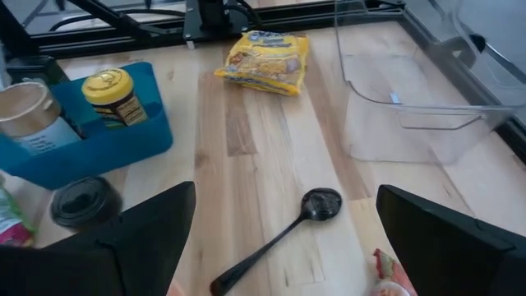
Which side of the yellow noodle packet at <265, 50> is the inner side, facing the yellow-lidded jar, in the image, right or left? left
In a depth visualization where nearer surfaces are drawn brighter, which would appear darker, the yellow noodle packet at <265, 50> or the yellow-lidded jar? the yellow noodle packet
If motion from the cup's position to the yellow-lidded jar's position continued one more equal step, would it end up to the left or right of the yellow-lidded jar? right
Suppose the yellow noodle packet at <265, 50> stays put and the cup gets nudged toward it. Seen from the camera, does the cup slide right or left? right
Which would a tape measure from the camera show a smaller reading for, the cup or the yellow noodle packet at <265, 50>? the cup
